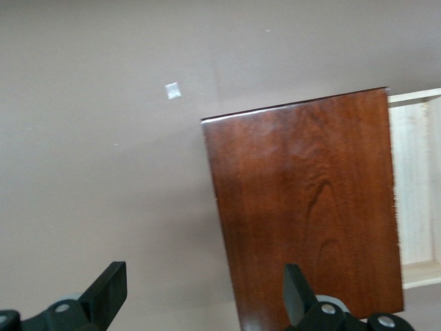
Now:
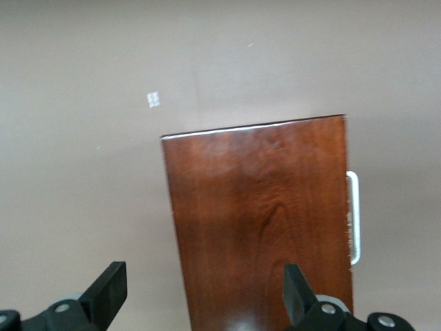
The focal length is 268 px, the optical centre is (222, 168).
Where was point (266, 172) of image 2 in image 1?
[311, 150]
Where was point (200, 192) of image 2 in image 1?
[244, 176]
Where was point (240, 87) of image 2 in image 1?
[260, 74]
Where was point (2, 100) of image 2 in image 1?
[10, 100]
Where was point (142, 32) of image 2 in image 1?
[157, 21]
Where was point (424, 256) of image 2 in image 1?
out of view
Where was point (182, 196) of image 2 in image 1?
[225, 180]
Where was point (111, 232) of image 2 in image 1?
[133, 232]
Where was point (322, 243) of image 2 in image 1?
[369, 220]
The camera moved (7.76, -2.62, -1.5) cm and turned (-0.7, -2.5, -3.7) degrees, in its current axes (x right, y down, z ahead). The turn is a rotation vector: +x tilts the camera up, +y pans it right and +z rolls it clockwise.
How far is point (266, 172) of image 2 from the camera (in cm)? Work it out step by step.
Same point in image 1: (311, 150)
Lens distortion: small
Corrected for the turn = (311, 150) rotated by (0.7, 2.5, 3.7) degrees = (325, 153)
Parallax in x = 325 - 266 = 59 px
Pixels from centre = 325 - 222 = 103 px
Depth = (focal length * move right - pixels from centre * move ahead) / parallax = (268 * 7.76 - 103 * (-1.5)) / 59 = (2079.68 - (-154.5)) / 59 = 2234.18 / 59 = 37.9 cm
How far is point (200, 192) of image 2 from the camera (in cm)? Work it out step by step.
Same point in image 1: (244, 176)
Lens distortion: small
Corrected for the turn = (244, 176) rotated by (0.7, 2.5, 3.7) degrees = (255, 175)
Parallax in x = 255 - 200 = 55 px
Pixels from centre = 255 - 222 = 33 px
Depth = (focal length * move right - pixels from centre * move ahead) / parallax = (268 * 7.76 - 33 * (-1.5)) / 55 = (2079.68 - (-49.5)) / 55 = 2129.18 / 55 = 38.7 cm
